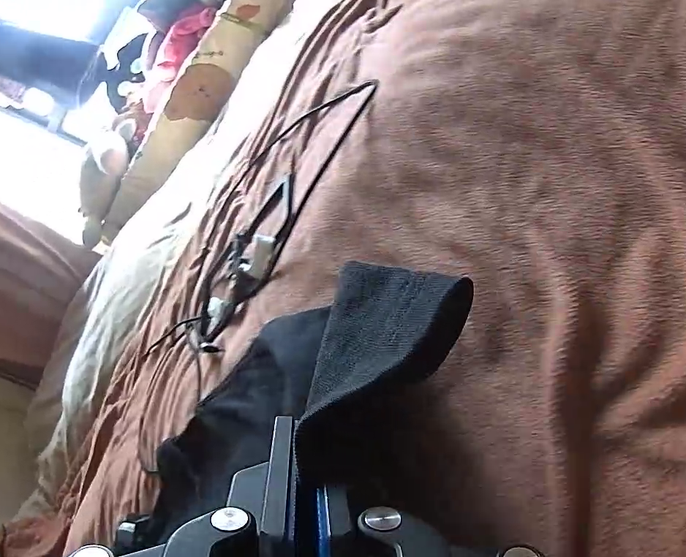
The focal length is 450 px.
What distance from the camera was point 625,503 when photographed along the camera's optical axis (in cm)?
11.4

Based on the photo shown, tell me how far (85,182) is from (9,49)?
629 mm

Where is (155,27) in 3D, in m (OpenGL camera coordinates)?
(-0.587, 0.838, -1.266)

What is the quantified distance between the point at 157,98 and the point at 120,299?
2.543 ft

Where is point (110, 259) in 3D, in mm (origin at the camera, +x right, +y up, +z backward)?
(-618, 59, -1130)

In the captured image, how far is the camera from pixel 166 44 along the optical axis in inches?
49.22

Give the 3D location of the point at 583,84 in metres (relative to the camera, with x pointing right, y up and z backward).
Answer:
(0.115, 0.094, -0.185)

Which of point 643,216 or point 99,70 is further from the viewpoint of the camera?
point 99,70

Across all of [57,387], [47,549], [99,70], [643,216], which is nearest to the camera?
[643,216]

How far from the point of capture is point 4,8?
1249 millimetres

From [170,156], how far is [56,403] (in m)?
0.793

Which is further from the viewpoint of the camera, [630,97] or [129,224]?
[129,224]

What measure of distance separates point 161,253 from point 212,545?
37.11 inches

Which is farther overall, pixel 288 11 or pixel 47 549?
pixel 288 11

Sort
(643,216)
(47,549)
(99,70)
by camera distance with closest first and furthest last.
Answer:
1. (643,216)
2. (47,549)
3. (99,70)

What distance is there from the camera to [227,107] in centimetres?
118.4

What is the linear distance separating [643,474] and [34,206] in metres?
1.609

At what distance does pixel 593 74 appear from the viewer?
18.2 cm

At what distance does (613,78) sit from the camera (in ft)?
0.566

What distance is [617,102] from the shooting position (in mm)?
170

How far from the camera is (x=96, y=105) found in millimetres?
1707

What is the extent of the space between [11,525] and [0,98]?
1.445m

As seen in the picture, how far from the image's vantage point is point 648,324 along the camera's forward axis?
0.134 metres
